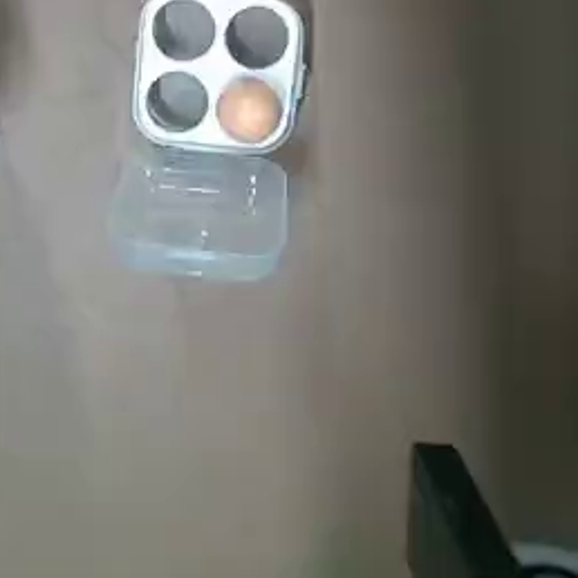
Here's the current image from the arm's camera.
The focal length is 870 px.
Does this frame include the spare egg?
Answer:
yes
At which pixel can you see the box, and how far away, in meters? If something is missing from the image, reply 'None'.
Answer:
(220, 7), 0.551 m
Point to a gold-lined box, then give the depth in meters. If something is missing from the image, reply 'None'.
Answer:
None
